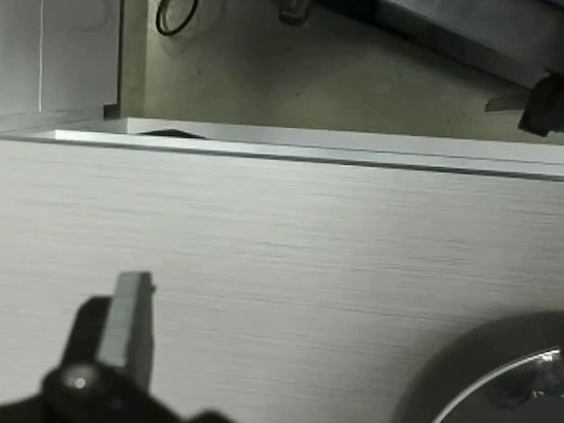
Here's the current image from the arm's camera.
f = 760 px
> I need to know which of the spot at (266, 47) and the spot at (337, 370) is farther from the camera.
The spot at (266, 47).
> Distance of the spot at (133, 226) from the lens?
About 0.607 m.
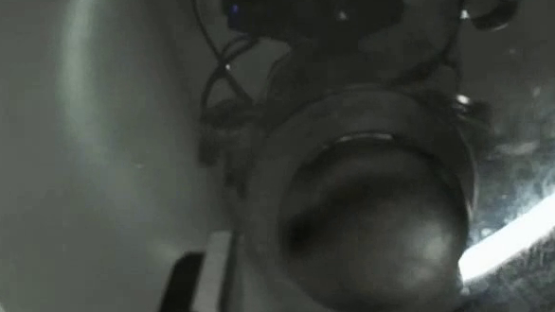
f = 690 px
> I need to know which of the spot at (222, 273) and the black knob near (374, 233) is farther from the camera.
The black knob near (374, 233).
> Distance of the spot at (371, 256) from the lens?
About 0.161 m.
